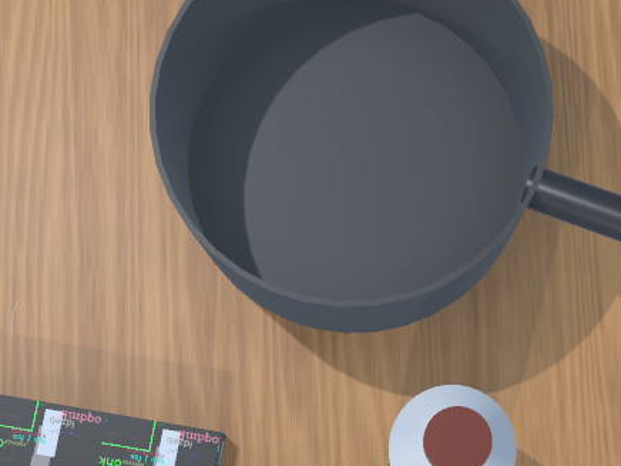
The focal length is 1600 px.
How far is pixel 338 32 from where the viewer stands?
913 millimetres

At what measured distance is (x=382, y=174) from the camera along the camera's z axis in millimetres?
895

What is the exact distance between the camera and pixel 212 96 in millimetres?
909

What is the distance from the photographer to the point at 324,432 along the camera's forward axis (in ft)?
2.86

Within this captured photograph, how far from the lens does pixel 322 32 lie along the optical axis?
0.91m

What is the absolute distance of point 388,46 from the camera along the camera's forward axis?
91.0 centimetres

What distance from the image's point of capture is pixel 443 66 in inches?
35.68

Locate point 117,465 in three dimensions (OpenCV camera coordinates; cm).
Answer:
(-10.2, 12.3, 85.1)

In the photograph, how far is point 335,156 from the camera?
89.9 cm

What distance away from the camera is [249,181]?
2.945 feet

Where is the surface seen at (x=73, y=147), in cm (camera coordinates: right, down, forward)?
(-13.4, -4.8, 91.0)

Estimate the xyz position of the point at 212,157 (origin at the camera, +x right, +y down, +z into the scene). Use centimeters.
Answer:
(-5.5, -4.2, 90.1)
